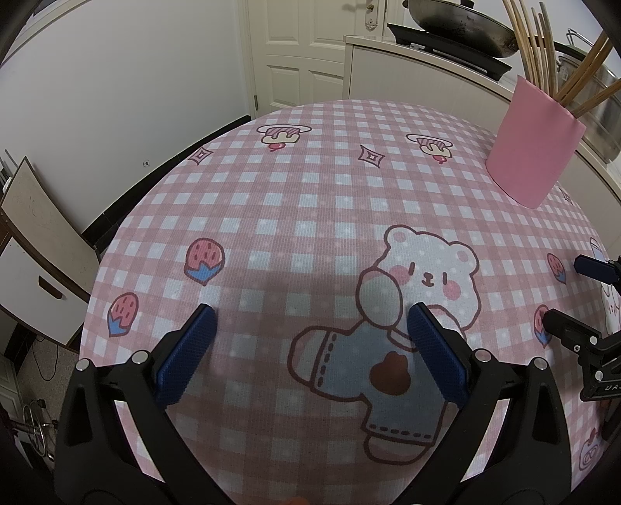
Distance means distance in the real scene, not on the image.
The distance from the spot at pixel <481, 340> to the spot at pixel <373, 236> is 0.090 m.
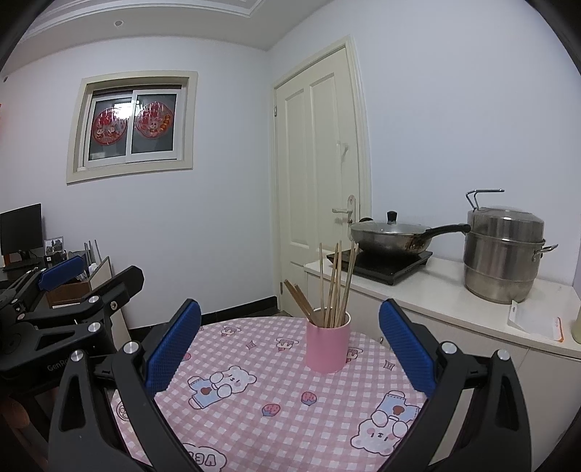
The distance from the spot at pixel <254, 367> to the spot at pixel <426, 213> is 0.884 m.
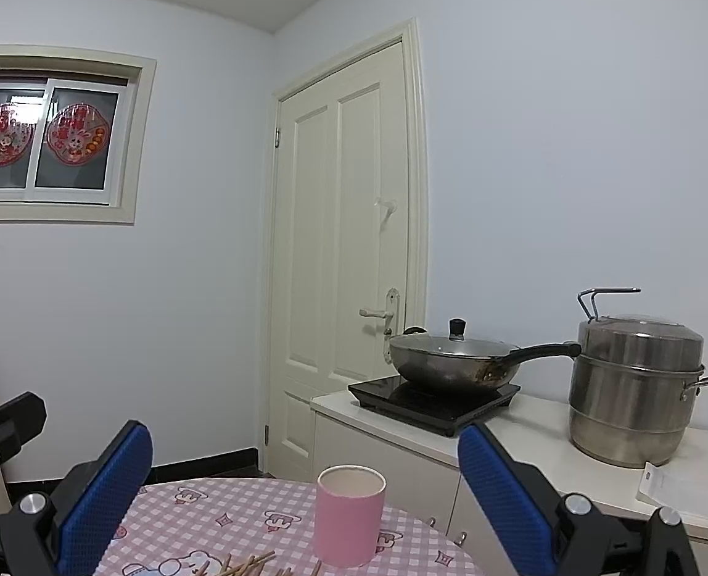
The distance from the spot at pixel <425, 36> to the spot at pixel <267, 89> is 1.048 m.
